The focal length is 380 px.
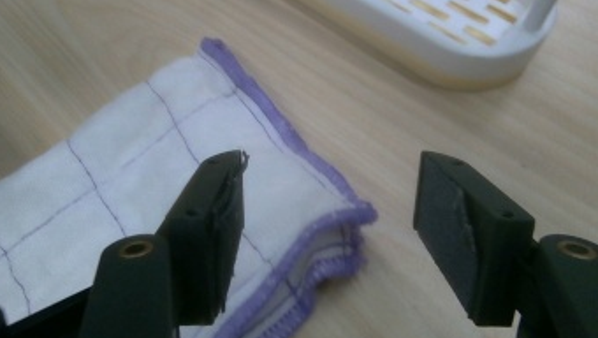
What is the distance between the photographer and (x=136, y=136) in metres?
0.178

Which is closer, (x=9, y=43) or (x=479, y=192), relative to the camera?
(x=479, y=192)

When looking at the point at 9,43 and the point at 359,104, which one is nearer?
the point at 359,104

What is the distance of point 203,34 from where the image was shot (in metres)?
0.211

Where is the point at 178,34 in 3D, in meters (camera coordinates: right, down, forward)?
(-0.068, -0.076, 0.212)

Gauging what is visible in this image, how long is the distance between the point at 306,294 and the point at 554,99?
140mm

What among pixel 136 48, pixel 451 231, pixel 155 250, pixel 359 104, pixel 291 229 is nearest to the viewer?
pixel 155 250

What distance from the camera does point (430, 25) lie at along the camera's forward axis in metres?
0.168

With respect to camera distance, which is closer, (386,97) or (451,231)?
(451,231)

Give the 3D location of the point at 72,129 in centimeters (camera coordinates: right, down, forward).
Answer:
(-11.6, -2.0, 19.3)

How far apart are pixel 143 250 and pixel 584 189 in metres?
0.167

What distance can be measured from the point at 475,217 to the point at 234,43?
0.166 metres

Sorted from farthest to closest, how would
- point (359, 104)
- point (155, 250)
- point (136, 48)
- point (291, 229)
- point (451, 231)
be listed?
1. point (136, 48)
2. point (359, 104)
3. point (291, 229)
4. point (451, 231)
5. point (155, 250)

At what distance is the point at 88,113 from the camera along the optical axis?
0.641 ft

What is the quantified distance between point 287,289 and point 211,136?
0.249ft

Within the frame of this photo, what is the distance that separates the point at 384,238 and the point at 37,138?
0.581 ft

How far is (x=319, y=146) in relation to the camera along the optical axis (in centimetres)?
17.4

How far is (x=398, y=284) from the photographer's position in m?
0.147

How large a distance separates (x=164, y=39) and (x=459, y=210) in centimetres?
18.9

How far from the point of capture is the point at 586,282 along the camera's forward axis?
0.192 feet

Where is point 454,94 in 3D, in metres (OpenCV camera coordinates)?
(0.073, -0.035, 0.179)

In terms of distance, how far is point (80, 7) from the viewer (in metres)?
0.231

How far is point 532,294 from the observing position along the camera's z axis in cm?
6.8
